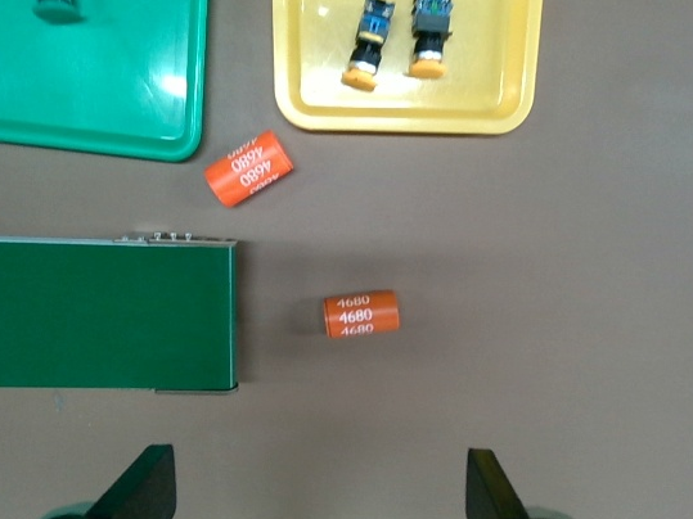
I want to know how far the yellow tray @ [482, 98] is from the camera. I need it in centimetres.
53.6 centimetres

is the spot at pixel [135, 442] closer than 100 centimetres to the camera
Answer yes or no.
yes

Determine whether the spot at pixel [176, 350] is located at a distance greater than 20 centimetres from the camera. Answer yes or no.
yes

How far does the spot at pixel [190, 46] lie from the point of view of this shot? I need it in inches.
19.9 inches

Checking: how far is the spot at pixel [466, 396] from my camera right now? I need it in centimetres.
60.3 centimetres

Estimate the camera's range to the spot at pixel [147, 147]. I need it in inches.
20.1 inches

